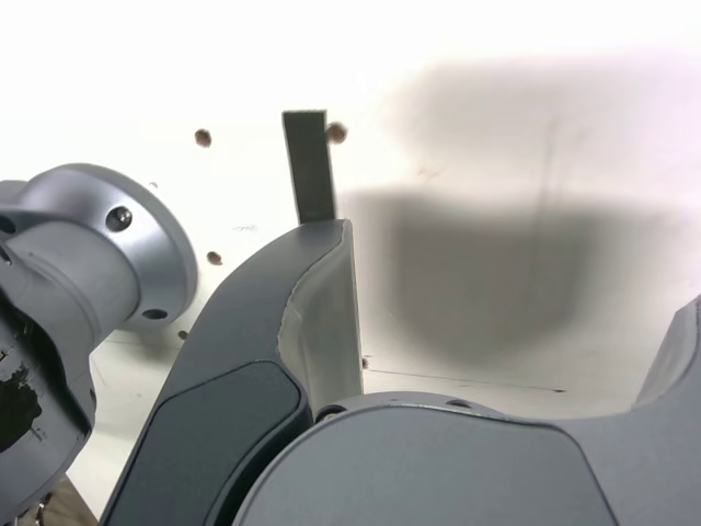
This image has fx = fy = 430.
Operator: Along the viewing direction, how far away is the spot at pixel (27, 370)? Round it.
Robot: The estimated depth of the spot at pixel (27, 370) from the camera is 17 centimetres.
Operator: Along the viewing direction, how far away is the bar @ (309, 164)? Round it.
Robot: The estimated depth of the bar @ (309, 164) from the camera is 20 centimetres.
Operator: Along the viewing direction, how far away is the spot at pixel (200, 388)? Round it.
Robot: The estimated depth of the spot at pixel (200, 388) from the camera is 7 centimetres.
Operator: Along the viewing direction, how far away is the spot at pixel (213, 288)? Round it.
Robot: The estimated depth of the spot at pixel (213, 288) from the camera is 25 centimetres.
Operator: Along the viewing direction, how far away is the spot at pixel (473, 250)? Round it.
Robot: The estimated depth of the spot at pixel (473, 250) from the camera is 20 centimetres.
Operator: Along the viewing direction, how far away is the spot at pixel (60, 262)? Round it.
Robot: The estimated depth of the spot at pixel (60, 262) from the camera is 19 centimetres.
